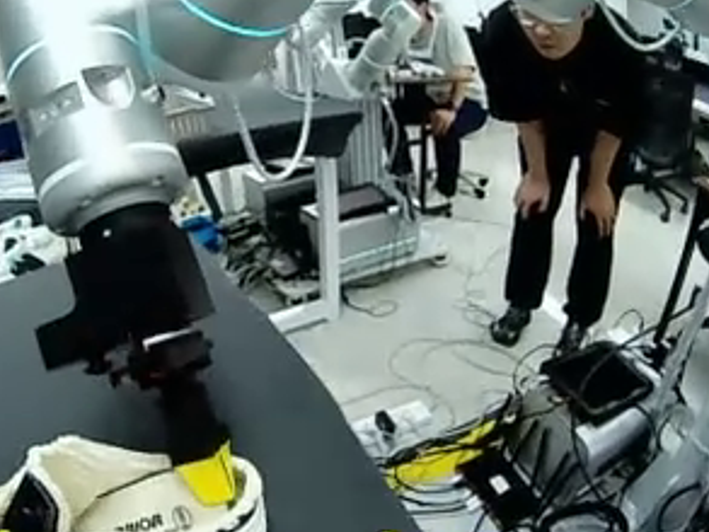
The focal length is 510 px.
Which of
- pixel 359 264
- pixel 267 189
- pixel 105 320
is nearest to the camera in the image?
pixel 105 320

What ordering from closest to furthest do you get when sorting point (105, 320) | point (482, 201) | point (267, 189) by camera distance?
point (105, 320) → point (267, 189) → point (482, 201)

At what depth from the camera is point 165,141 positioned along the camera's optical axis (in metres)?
0.299

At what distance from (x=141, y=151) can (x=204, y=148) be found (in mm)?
1052

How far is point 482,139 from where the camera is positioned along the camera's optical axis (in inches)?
143.06

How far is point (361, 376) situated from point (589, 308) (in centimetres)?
80.9

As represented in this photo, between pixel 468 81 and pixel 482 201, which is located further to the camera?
pixel 482 201

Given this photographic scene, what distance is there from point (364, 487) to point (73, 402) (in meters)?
0.284

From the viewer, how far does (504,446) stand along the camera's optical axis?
1197mm

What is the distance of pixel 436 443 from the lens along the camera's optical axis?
1302 millimetres

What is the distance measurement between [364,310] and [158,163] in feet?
5.407

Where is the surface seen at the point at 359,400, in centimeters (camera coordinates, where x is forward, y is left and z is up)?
(150.6, -2.2, -39.8)

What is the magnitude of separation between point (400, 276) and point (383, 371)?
1.922 feet

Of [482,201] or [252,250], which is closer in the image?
[252,250]

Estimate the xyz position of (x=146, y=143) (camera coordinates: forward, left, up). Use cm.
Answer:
(28.2, 11.9, 7.7)

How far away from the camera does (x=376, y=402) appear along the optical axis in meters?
1.493

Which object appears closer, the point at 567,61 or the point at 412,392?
the point at 567,61

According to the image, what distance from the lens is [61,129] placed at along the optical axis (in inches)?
10.14

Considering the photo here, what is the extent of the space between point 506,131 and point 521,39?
2.961m

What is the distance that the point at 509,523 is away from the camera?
1027 millimetres

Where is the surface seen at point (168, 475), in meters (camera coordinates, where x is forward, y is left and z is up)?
(0.295, 0.118, -0.136)

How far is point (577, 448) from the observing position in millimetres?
967

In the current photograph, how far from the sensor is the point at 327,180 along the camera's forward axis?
1.584 m
